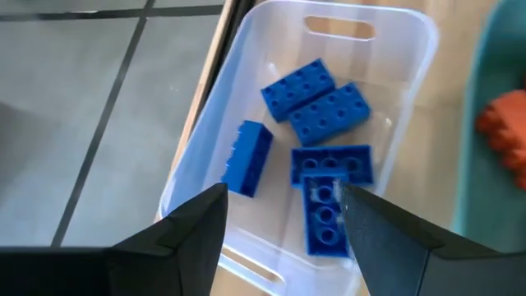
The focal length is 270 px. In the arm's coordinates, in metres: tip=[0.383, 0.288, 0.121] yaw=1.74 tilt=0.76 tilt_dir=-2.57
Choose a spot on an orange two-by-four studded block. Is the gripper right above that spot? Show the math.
Orange two-by-four studded block: pixel (501, 122)
Where the gripper would land: (326, 217)
Offset right in the picture ~ 0.123 m
Offset up in the picture ~ 0.059 m
Picture right, in the arm's axes = (cos(yaw), sin(yaw)) = (cos(1.74), sin(1.74)) = (-0.168, 0.986)
Picture up, in the arm's axes = (-sin(yaw), cos(yaw)) = (-0.986, -0.168)
Move = offset right * picture right + offset up * picture up = 0.123 * (-0.168, 0.986) + 0.059 * (-0.986, -0.168) = (-0.079, 0.111) m
Goal = tip + move = (0.383, 0.288) + (-0.079, 0.111) = (0.304, 0.399) m
Distance to move = sqrt((-0.079)**2 + 0.111**2) = 0.136 m
Lined up (within 0.02 m)? 0.136 >= 0.02, so no
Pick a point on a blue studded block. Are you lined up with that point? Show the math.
Blue studded block: pixel (339, 111)
Where the gripper would land: (326, 217)
Offset right in the picture ~ 0.017 m
Offset up in the picture ~ 0.086 m
Picture right, in the arm's axes = (cos(yaw), sin(yaw)) = (cos(1.74), sin(1.74)) = (-0.168, 0.986)
Picture up, in the arm's axes = (-sin(yaw), cos(yaw)) = (-0.986, -0.168)
Move = offset right * picture right + offset up * picture up = 0.017 * (-0.168, 0.986) + 0.086 * (-0.986, -0.168) = (-0.088, 0.002) m
Goal = tip + move = (0.383, 0.288) + (-0.088, 0.002) = (0.295, 0.290) m
Distance to move = sqrt((-0.088)**2 + 0.002**2) = 0.088 m
Lined up (within 0.02 m)? 0.088 >= 0.02, so no
